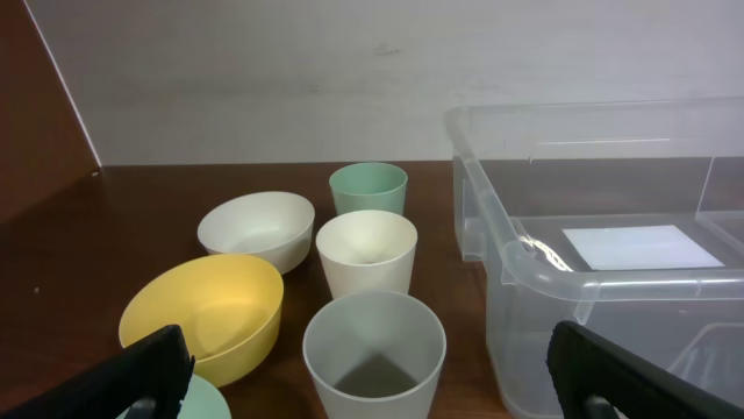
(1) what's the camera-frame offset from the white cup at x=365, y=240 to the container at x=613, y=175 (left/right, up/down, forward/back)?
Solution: 272mm right, then 65mm up, then 84mm forward
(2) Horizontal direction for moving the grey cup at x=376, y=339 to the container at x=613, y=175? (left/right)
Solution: Right
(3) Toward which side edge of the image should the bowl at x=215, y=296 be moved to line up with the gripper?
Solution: Right
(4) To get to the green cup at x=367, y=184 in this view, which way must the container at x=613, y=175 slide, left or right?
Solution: Left
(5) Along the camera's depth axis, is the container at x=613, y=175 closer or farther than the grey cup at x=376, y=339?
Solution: Farther
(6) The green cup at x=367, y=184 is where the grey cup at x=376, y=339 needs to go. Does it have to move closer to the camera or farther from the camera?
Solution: Farther
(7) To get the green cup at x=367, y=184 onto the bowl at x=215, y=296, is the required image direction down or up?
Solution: Down
